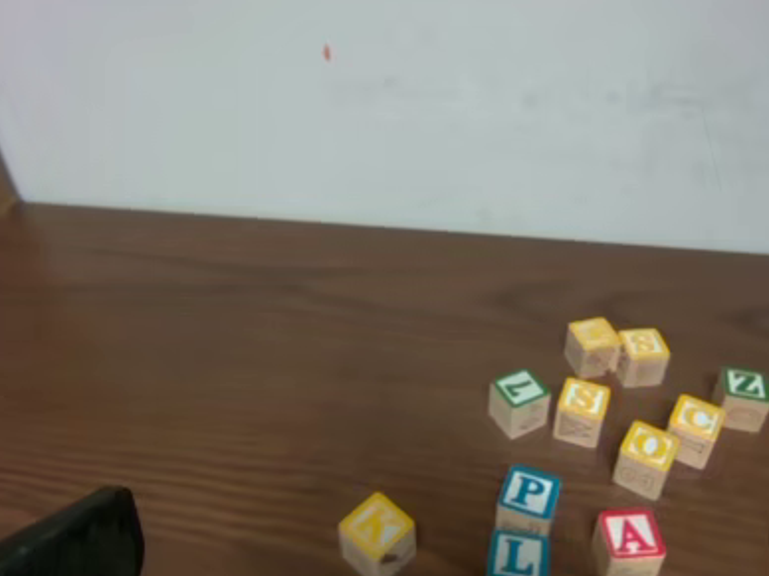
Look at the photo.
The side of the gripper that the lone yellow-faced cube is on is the left.
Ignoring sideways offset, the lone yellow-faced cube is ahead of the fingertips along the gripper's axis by 7.1in.
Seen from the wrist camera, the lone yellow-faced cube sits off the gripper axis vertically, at 7.5in down.
